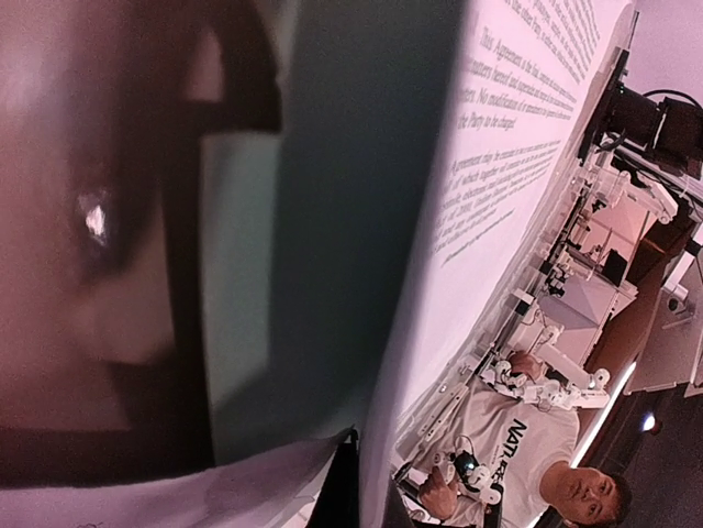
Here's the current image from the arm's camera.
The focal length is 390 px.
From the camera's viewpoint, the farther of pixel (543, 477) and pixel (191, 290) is pixel (543, 477).
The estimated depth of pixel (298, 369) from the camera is 0.08 m.
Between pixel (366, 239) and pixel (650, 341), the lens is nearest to pixel (366, 239).
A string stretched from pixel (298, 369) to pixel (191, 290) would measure 0.04 m.
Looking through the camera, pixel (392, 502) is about 0.07 m away.
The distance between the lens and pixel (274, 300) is 0.06 m.
